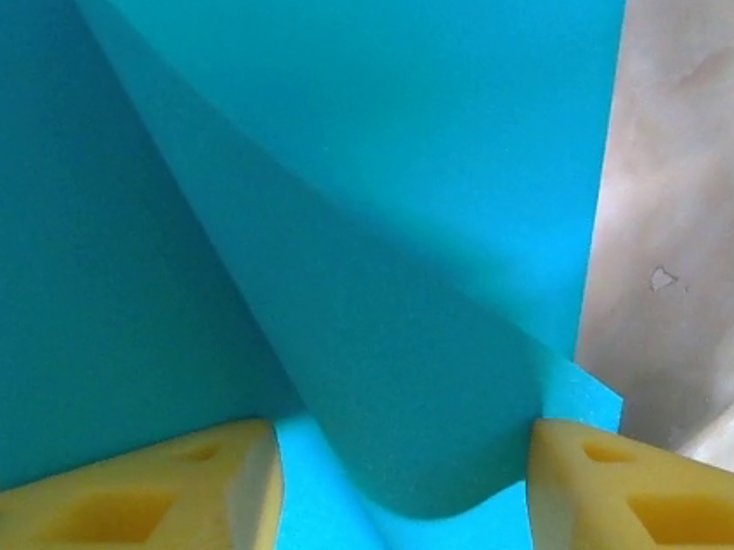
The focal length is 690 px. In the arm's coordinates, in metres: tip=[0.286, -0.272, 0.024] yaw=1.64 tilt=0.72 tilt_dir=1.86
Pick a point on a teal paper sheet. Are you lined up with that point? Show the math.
Teal paper sheet: pixel (367, 96)
Where the gripper would land if lowered vertically: (398, 451)
Offset right in the image ≈ 0.000 m
Offset up in the image ≈ 0.048 m
Image right, in the arm's axes = (cos(yaw), sin(yaw)) = (cos(1.64), sin(1.64)) = (-0.069, 0.998)
Image up, in the arm's axes = (-sin(yaw), cos(yaw)) = (-0.998, -0.069)
Move = offset right · image right + offset up · image up = 0.000 · (-0.069, 0.998) + 0.048 · (-0.998, -0.069) = (-0.048, -0.003) m
New position = tip + move = (0.286, -0.272) + (-0.048, -0.003) = (0.238, -0.275) m
Distance to move = √((-0.048)² + (-0.003)²) = 0.048 m
Lined up (within 0.02 m)? 0.048 ≥ 0.02, so no
